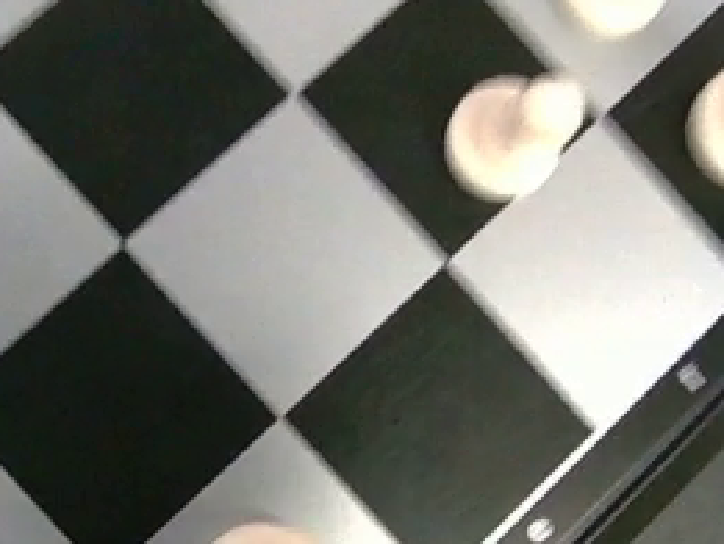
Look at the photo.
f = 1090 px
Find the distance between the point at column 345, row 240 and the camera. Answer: 5.9 inches.
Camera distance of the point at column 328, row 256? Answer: 5.9 inches.
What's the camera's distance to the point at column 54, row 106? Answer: 5.7 inches.
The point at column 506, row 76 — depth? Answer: 6.2 inches.
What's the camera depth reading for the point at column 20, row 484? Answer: 5.5 inches.
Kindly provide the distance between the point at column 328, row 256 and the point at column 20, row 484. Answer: 2.0 inches.
